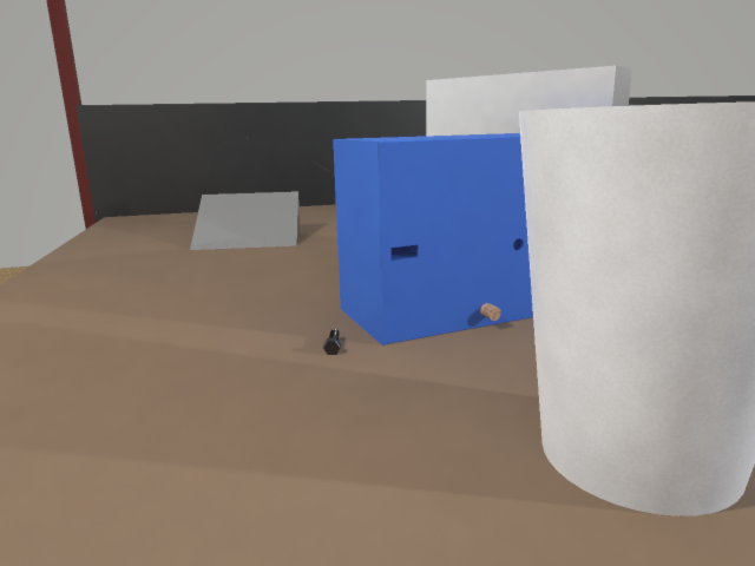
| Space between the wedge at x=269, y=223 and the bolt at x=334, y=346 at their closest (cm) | 25 |
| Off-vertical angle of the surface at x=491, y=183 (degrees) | 0 |
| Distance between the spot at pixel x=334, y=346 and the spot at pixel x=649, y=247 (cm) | 17 |
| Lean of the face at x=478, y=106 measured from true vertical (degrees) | 0 |
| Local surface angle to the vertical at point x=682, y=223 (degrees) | 7 |
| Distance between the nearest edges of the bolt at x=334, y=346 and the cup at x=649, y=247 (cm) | 11 |
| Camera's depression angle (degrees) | 16 |
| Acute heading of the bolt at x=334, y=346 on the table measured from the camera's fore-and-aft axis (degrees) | 0 |
